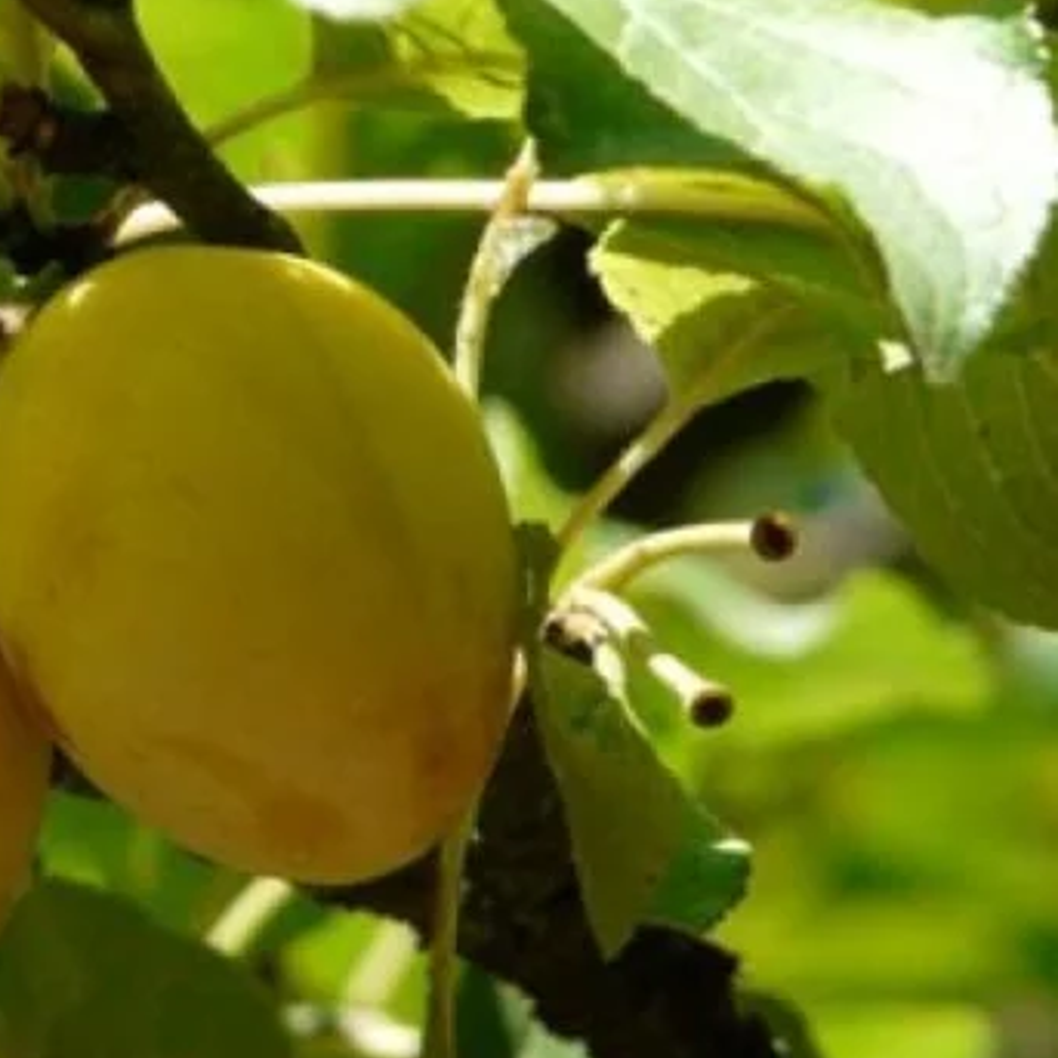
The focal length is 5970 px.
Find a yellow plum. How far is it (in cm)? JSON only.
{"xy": [248, 559], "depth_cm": 37.6}
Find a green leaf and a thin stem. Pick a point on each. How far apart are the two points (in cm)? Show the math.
Green leaf: at (603, 775), depth ≈ 41.0 cm
Thin stem: at (538, 202), depth ≈ 42.1 cm
Gap across the image ≈ 4.0 cm
Depth gap = 42.1 - 41.0 = 1.1 cm
Total distance = sqrt(gap across the image^2 + depth gap^2) = sqrt(4.0^2 + 1.1^2) = 4.1 cm
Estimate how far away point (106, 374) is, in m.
0.38
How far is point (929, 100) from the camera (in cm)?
36.7
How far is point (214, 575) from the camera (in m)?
0.38
